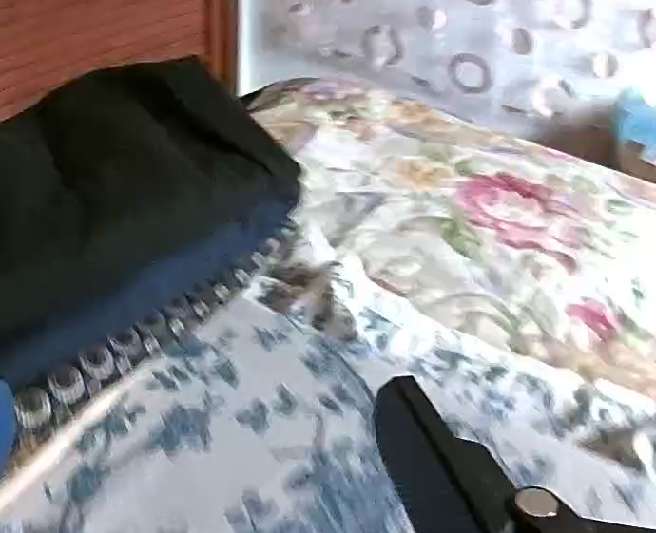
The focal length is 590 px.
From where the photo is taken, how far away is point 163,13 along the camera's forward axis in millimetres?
1054

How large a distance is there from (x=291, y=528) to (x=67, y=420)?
13.2 centimetres

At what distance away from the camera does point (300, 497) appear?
27.7 centimetres

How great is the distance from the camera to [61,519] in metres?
0.238

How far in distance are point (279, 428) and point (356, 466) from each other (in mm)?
47

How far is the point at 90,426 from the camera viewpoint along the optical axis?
28.7cm

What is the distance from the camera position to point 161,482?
0.882 feet

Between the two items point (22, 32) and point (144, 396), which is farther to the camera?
point (22, 32)

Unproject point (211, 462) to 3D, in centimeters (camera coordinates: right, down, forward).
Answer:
(-5.6, 10.0, 28.5)

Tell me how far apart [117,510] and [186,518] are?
0.033 meters

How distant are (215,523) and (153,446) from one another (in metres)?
0.056

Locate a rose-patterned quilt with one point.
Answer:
[577, 250]

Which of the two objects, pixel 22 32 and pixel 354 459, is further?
pixel 22 32

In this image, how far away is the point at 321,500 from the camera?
0.277 metres

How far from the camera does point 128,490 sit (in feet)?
0.857

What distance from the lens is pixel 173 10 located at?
1.082 meters

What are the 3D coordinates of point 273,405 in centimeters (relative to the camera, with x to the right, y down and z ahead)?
(-2.9, 7.8, 32.7)
